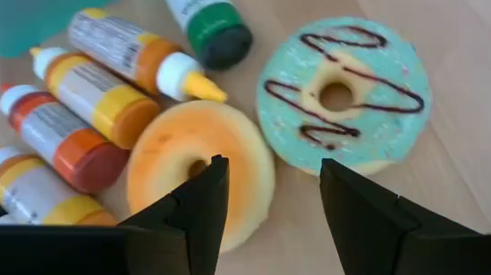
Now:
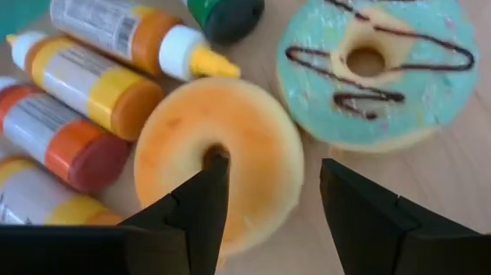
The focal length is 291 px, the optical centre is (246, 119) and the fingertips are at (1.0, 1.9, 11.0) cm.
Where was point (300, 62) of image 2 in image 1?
[275, 94]
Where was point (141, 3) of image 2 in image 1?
[147, 29]
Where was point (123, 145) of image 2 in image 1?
[122, 153]
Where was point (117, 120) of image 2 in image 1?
[117, 132]
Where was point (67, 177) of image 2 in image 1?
[70, 178]
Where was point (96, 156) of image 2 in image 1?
[96, 162]
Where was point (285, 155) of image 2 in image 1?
[259, 174]
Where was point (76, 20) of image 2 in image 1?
[90, 41]
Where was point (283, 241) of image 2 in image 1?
[255, 247]
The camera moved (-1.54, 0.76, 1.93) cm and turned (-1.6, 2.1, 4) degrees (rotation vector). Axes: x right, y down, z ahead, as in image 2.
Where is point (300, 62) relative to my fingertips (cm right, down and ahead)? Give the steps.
Same point in image 1: (275, 94)
Lens distortion: small
Without the rotation = (275, 94) rotated by (1.6, -2.1, -4) degrees = (262, 84)
Parallax in x = 262 - 300 = -38 px
Pixels from centre = 262 - 246 = 16 px
Depth = (focal length * move right - pixels from centre * move ahead) / parallax = (291 * (-1.54) - 16 * 1.93) / (-38) = (-448.14 - 30.88) / (-38) = -479.02 / (-38) = 12.6 cm
Right of the camera = (x - centre x) * depth / focal length = (300 - 246) * 12.6 / 291 = 2.3 cm
Down from the camera = (y - centre y) * depth / focal length = (62 - 119) * 12.6 / 291 = -2.5 cm
From the fingertips = (right, down, depth) - fingertips = (2.3, -2.5, 12.6) - (1.0, 1.9, 11.0) = (1.3, -4.4, 1.6) cm
Between the fingers? no
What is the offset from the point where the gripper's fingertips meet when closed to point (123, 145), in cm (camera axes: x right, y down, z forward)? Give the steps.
Same point in image 1: (122, 153)
Lens distortion: small
Without the rotation = (122, 153) rotated by (1.6, -2.1, -4) degrees = (112, 154)
Parallax in x = 112 - 123 = -11 px
Pixels from centre = 112 - 246 = -134 px
Depth = (focal length * move right - pixels from centre * move ahead) / parallax = (291 * (-1.54) - (-134) * 1.93) / (-11) = (-448.14 - (-258.62)) / (-11) = -189.52 / (-11) = 17.2 cm
Right of the camera = (x - centre x) * depth / focal length = (123 - 246) * 17.2 / 291 = -7.3 cm
Down from the camera = (y - centre y) * depth / focal length = (145 - 119) * 17.2 / 291 = 1.5 cm
From the fingertips = (right, down, depth) - fingertips = (-7.3, 1.5, 17.2) - (1.0, 1.9, 11.0) = (-8.3, -0.4, 6.2) cm
Between the fingers? no
